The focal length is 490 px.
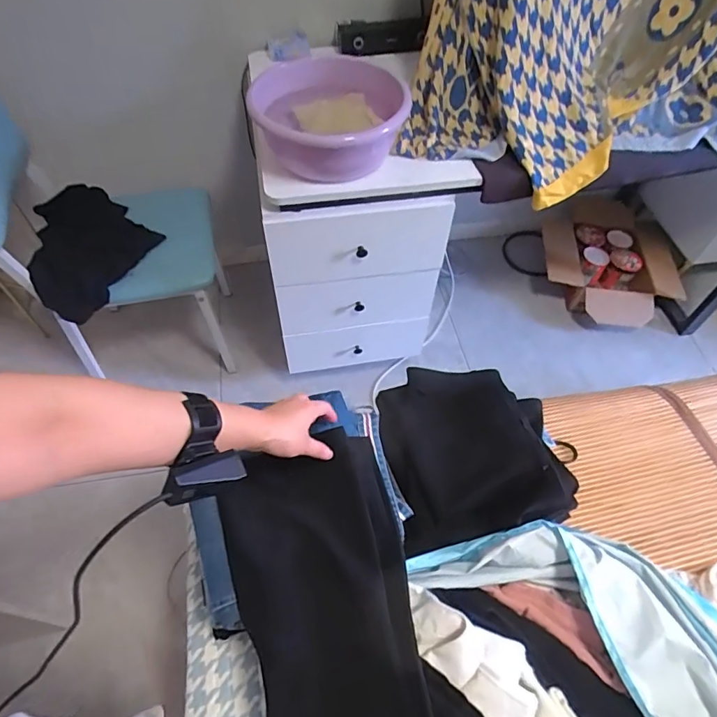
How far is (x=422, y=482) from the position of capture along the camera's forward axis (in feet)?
2.362

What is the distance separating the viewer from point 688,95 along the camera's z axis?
1.095 metres

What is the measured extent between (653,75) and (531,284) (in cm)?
78.8

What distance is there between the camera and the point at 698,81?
109.5 cm

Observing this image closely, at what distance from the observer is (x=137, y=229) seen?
4.137 ft

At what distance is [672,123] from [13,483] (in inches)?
52.28

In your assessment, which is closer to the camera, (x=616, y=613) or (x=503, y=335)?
(x=616, y=613)

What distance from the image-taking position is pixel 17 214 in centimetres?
142.6

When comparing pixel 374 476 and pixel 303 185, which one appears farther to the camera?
pixel 303 185

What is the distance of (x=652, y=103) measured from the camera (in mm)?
1071

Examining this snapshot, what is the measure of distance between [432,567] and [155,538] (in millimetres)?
861

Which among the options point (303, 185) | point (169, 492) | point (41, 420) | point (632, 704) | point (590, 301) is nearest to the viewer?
point (41, 420)

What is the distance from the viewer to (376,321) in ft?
4.241

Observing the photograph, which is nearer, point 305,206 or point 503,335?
point 305,206

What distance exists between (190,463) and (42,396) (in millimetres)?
136

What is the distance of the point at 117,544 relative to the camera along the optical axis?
122.2 cm

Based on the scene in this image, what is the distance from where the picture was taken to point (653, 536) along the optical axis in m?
0.832

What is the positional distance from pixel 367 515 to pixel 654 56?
118.2 cm

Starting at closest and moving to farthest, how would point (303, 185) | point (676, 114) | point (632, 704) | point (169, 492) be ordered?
point (169, 492)
point (632, 704)
point (303, 185)
point (676, 114)

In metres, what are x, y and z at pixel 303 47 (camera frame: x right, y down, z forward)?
(-0.144, -0.811, 1.258)

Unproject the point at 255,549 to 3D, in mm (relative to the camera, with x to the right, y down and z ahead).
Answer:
(-128, 237, 608)

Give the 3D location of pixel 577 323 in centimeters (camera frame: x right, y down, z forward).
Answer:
(75.5, -12.3, 169.6)

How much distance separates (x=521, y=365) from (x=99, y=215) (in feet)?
4.534
